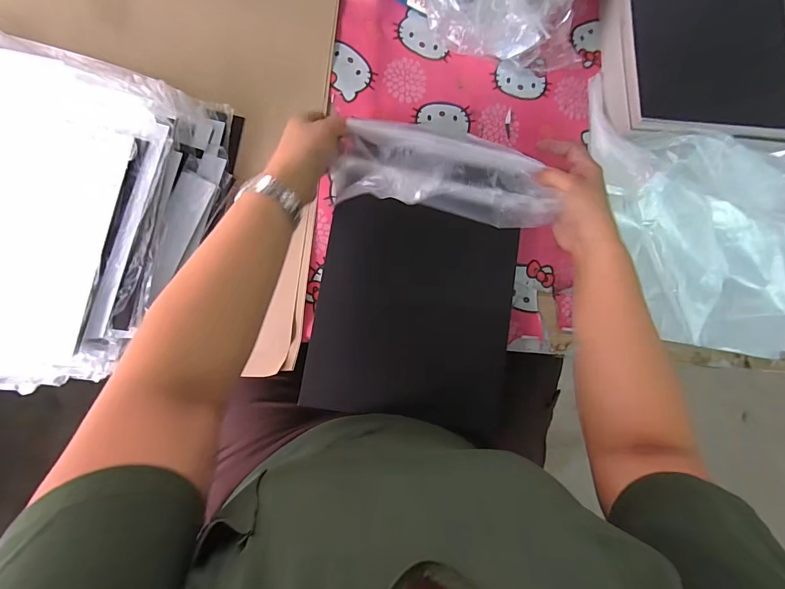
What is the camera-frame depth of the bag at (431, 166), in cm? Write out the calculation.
Edge pixels: (333, 166), (557, 198)
Physical size parallel to the image plane ~ 24.8 cm
Size in the image = sqrt((557 - 333)**2 + (198 - 166)**2) = 226 px
Focal length ~ 360 px
Depth = focal length * physical size / size in the image = 360 * 24.8 / 226 = 39.5 cm
